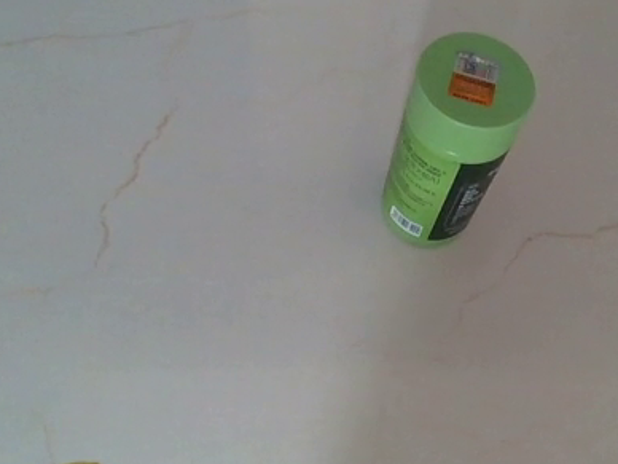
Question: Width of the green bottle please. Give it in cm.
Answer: 4.4 cm

